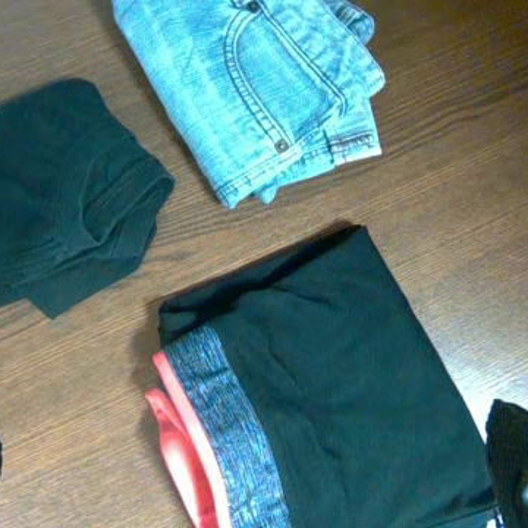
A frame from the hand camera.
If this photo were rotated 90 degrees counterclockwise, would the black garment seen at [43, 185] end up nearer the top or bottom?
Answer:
bottom
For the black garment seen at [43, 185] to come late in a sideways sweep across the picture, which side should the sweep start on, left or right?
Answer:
right
